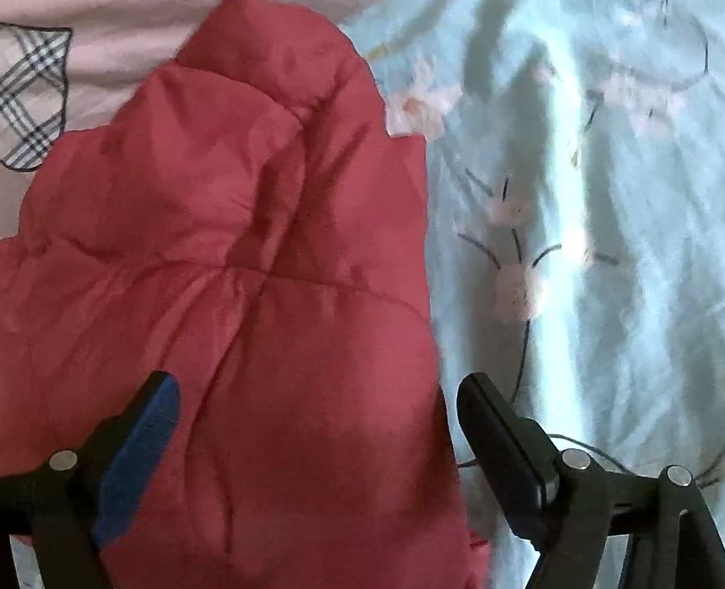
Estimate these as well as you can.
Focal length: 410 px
> How much further from the camera does the surface at 536,161 appear to be than the surface at 557,266, in cm? Number only.
2.3
> Looking from the camera, how much further away is the surface at 78,106 than the surface at 506,462, in cm? Number only.
21.3
> how far away is the surface at 588,12 from the surface at 536,161
Give it in cm. Number only.
12.5
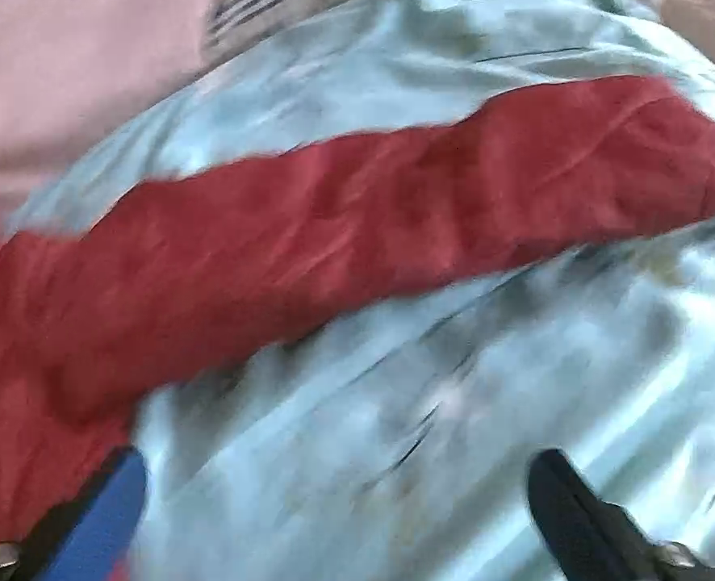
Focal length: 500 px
> How much further from the camera does the surface at 26,339 appear to be than the surface at 219,470, in cm? Number only.
7.7
> how far away is the surface at 26,339 from the surface at 601,55
Give it in cm. Number only.
50.5
